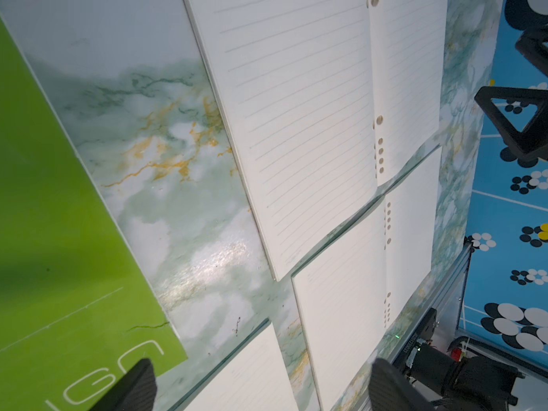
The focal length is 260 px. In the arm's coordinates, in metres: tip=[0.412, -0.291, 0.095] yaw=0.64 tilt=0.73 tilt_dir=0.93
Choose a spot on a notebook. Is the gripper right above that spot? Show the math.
Notebook: pixel (295, 71)
Spot straight below the gripper: (168, 288)
Offset right in the image ~ 0.092 m
Offset up in the image ~ 0.116 m
Image right, in the arm's axes = (cos(yaw), sin(yaw)) = (cos(0.64), sin(0.64)) = (0.802, 0.597)
Image up, in the arm's axes = (-sin(yaw), cos(yaw)) = (-0.597, 0.802)
Move = offset right * image right + offset up * image up = 0.092 * (0.802, 0.597) + 0.116 * (-0.597, 0.802) = (0.005, 0.148) m
New position = tip + move = (0.412, -0.291) + (0.005, 0.148) = (0.417, -0.143) m
Distance to move = sqrt(0.005**2 + 0.148**2) = 0.148 m
Lined up (within 0.02 m)? 0.148 >= 0.02, so no
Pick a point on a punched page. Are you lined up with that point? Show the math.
Punched page: pixel (340, 283)
Spot straight below the gripper: (168, 288)
Offset right in the image ~ 0.175 m
Offset up in the image ~ -0.055 m
Image right, in the arm's axes = (cos(yaw), sin(yaw)) = (cos(0.64), sin(0.64)) = (0.802, 0.597)
Image up, in the arm's axes = (-sin(yaw), cos(yaw)) = (-0.597, 0.802)
Move = offset right * image right + offset up * image up = 0.175 * (0.802, 0.597) + (-0.055) * (-0.597, 0.802) = (0.173, 0.060) m
New position = tip + move = (0.412, -0.291) + (0.173, 0.060) = (0.585, -0.231) m
Distance to move = sqrt(0.173**2 + 0.060**2) = 0.183 m
Lined up (within 0.02 m)? 0.183 >= 0.02, so no
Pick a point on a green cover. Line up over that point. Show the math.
Green cover: pixel (14, 310)
Spot straight below the gripper: (168, 288)
Offset right in the image ~ -0.064 m
Offset up in the image ~ 0.016 m (measured in the arm's xy plane; from this camera angle, the point appears below the landing spot)
Image right, in the arm's axes = (cos(yaw), sin(yaw)) = (cos(0.64), sin(0.64)) = (0.802, 0.597)
Image up, in the arm's axes = (-sin(yaw), cos(yaw)) = (-0.597, 0.802)
Move = offset right * image right + offset up * image up = -0.064 * (0.802, 0.597) + 0.016 * (-0.597, 0.802) = (-0.061, -0.025) m
New position = tip + move = (0.412, -0.291) + (-0.061, -0.025) = (0.351, -0.316) m
Distance to move = sqrt((-0.061)**2 + (-0.025)**2) = 0.066 m
Lined up to begin with (within 0.02 m)? 0.066 >= 0.02, so no
